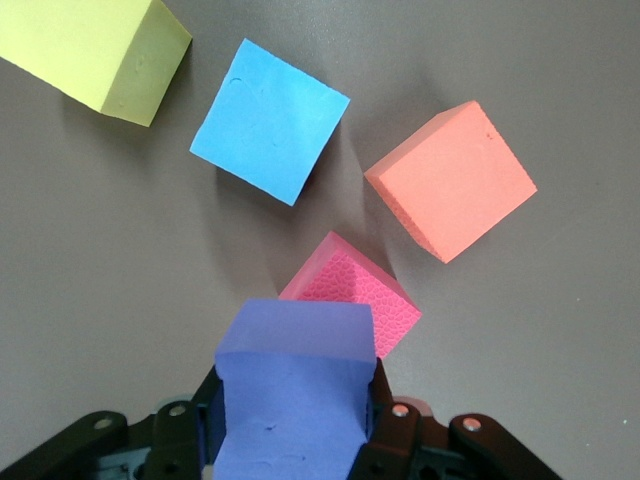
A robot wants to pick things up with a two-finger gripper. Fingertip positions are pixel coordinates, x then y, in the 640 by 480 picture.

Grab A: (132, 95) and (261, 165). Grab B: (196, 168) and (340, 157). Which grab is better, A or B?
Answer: B

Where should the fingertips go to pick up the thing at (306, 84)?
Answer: [[211, 96], [336, 165]]

